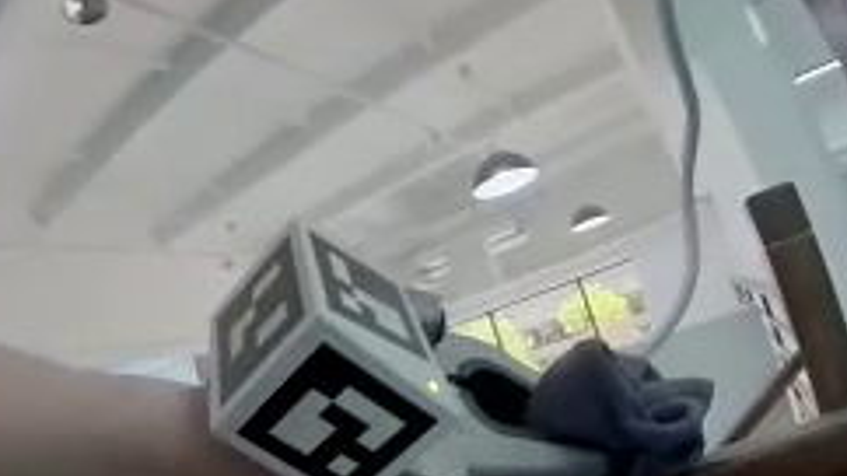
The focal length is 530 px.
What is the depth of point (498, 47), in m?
4.34
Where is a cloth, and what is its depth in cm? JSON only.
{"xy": [600, 400], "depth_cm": 25.4}
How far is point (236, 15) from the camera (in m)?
3.18
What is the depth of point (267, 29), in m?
3.46
